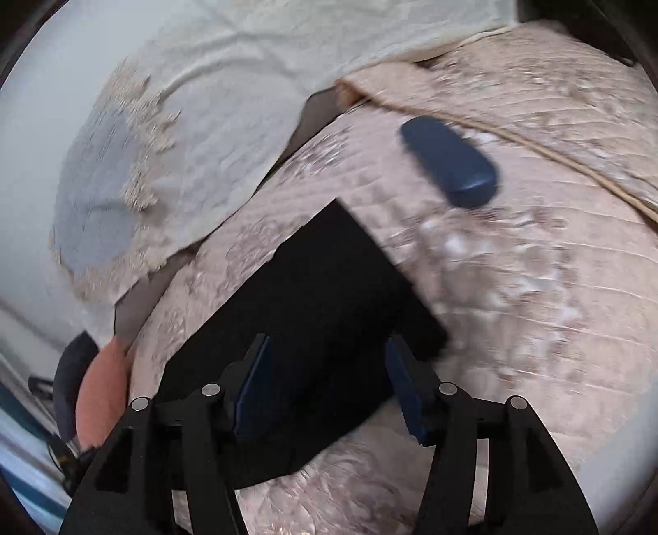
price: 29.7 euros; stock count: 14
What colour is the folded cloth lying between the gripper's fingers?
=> Black
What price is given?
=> The price given is 29.7 euros.
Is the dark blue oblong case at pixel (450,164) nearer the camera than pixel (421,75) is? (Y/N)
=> Y
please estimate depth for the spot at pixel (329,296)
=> 20.7 centimeters
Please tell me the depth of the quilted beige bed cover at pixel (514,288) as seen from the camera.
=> 12.2 centimeters
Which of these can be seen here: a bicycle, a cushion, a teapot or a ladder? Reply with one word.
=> Cushion
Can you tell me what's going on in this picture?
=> A gripper with two pairs of dark jaws reaches over a quilted, patterned cover on which a folded cloth and a dark blue oblong case are lying, with a pale fringed cloth and some cushions nearby.
